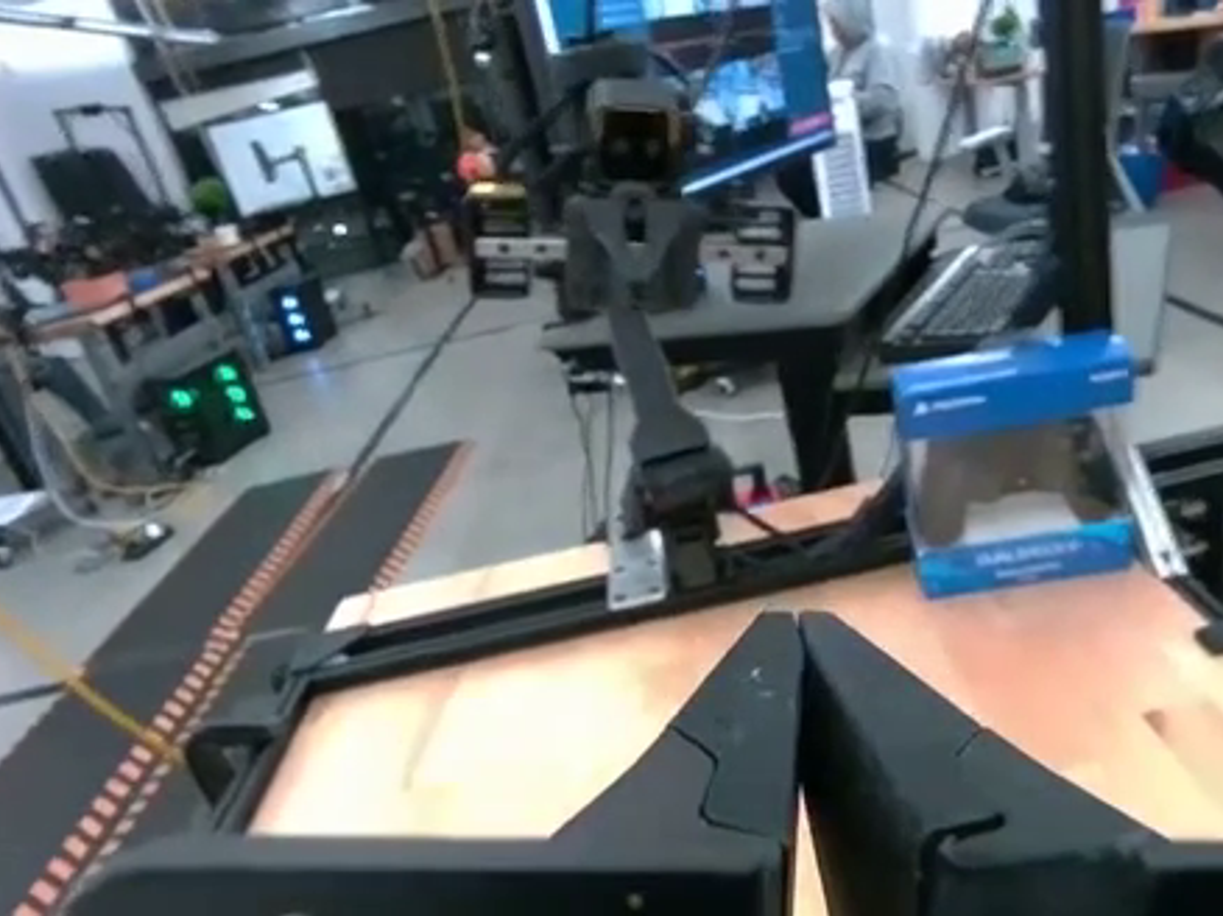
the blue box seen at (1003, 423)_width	16.2 centimeters.
